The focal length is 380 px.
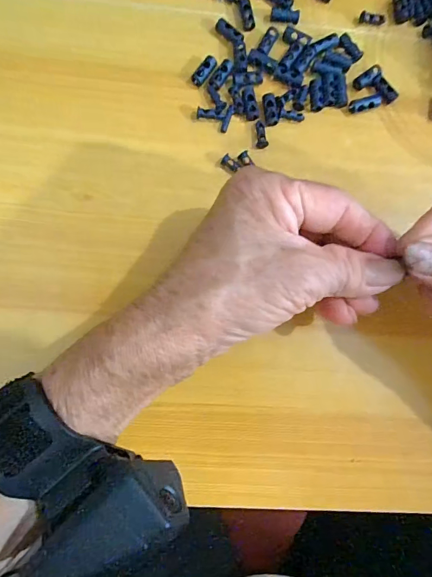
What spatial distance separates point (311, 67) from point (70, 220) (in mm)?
177

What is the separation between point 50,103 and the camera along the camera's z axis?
227mm

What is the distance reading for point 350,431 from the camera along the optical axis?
0.724ft

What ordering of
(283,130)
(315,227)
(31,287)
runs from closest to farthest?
(315,227) → (31,287) → (283,130)

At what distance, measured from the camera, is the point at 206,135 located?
0.234m

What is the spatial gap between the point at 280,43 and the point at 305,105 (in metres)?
0.043

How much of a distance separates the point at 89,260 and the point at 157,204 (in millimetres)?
51

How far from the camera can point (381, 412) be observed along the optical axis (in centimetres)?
22.2

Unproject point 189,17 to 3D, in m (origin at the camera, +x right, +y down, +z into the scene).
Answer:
(-0.017, -0.173, 0.243)

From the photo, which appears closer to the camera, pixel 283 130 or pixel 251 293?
pixel 251 293

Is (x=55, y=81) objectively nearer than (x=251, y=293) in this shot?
No

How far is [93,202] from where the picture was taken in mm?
223

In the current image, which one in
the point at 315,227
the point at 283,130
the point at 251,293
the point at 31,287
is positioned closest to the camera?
the point at 251,293

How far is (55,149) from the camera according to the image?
0.223m

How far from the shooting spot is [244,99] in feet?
0.771

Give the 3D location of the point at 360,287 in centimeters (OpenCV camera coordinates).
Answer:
(6.8, 0.0, 17.9)

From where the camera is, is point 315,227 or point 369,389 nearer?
point 315,227

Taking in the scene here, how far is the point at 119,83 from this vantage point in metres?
0.233

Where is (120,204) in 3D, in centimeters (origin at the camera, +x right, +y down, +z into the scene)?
(-5.6, -5.0, 22.4)

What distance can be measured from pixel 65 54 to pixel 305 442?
27.2cm

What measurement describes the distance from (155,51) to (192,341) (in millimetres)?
190

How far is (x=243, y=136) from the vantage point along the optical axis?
235 millimetres

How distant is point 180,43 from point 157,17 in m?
0.022
